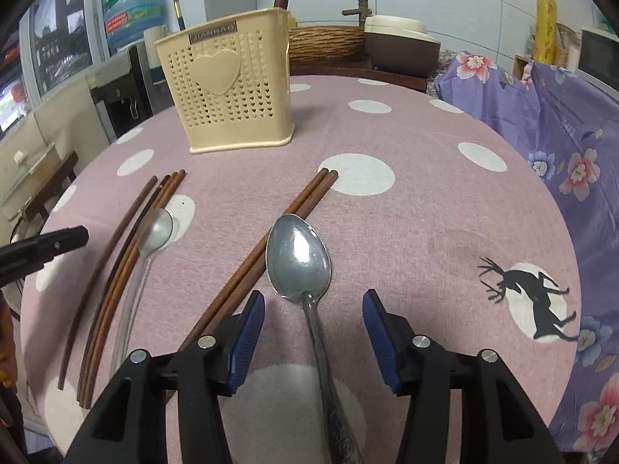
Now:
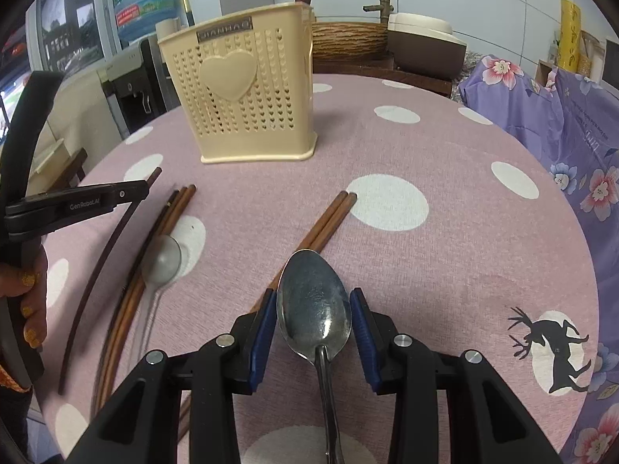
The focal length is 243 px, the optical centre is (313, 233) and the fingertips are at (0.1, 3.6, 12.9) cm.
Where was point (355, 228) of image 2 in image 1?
[327, 194]
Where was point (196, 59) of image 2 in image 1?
[188, 58]
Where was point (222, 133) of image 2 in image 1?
[209, 124]
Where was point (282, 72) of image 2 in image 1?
[262, 68]
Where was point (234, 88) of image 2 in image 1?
[221, 83]
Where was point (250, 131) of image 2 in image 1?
[235, 121]
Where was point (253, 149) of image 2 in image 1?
[237, 138]
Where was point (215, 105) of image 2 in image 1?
[203, 99]
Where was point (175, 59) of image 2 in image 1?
[169, 59]
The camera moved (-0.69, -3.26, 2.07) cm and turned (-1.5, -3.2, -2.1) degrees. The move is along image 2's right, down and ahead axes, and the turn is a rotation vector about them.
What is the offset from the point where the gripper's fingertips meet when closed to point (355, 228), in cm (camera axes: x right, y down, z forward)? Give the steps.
Match in image 1: (327, 194)
Lens distortion: small
With the camera's turn undone = (327, 194) rotated by (1.5, 3.2, 2.1) degrees = (342, 188)
Disparity in y = 188 - 228 = -40 px
Pixels from centre = 188 - 233 = -45 px
Depth = (focal length * move down - pixels from centre * move ahead) / disparity = (243 * (-3.26) - (-45) * 2.07) / (-40) = (-792.18 - (-93.15)) / (-40) = -699.03 / (-40) = 17.5 cm
Right of the camera = (x - centre x) * depth / focal length = (355 - 313) * 17.5 / 243 = 3.0 cm
Down from the camera = (y - centre y) * depth / focal length = (228 - 233) * 17.5 / 243 = -0.4 cm
Offset = (right, down, depth) - fingertips = (3.0, -0.4, 17.5) - (0.1, 3.6, 12.9) = (2.9, -4.0, 4.6) cm
Would closing now pinch that exact spot? no
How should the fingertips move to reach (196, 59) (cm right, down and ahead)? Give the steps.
Match in image 1: (188, 58)
Lens distortion: too large to triangulate
Depth by eye: about 15.6 cm
Right of the camera: about -10.4 cm
Down from the camera: about -15.6 cm
Offset = (right, down, depth) - fingertips = (-10.4, -15.6, 15.6) - (0.1, 3.6, 12.9) = (-10.5, -19.2, 2.7) cm
Would closing now pinch that exact spot? no
